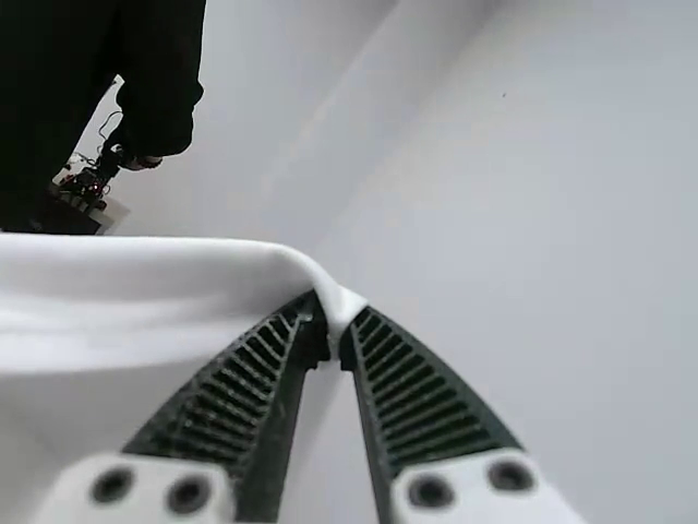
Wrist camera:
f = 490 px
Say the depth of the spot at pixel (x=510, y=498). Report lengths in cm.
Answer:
7.2 centimeters.
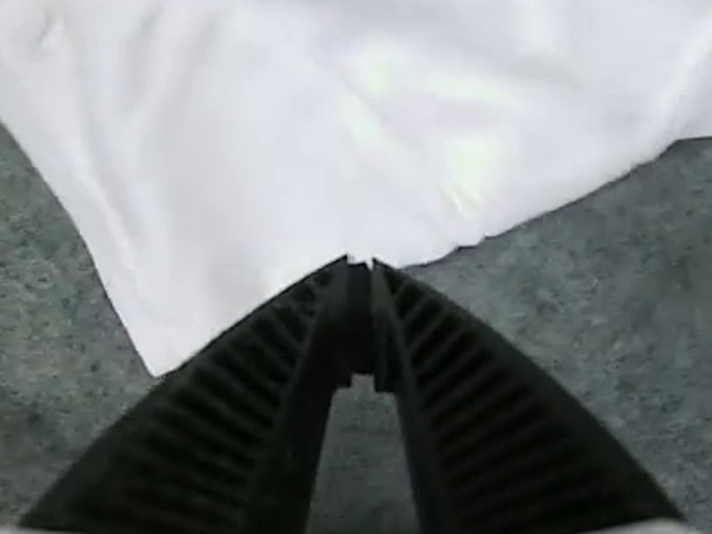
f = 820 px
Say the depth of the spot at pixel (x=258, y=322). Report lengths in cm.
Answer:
11.8 centimeters.
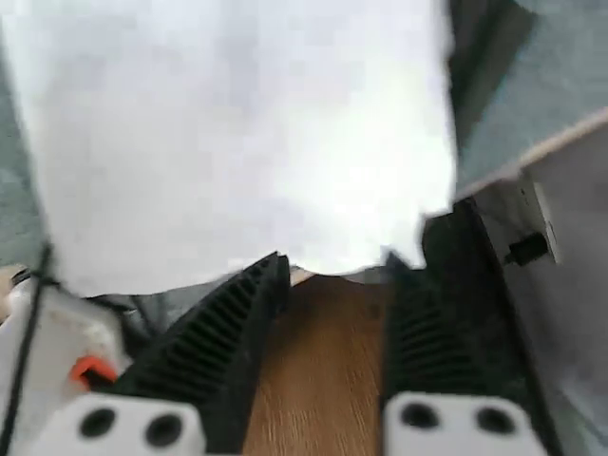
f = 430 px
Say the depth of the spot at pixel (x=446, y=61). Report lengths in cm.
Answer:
21.5 centimeters.
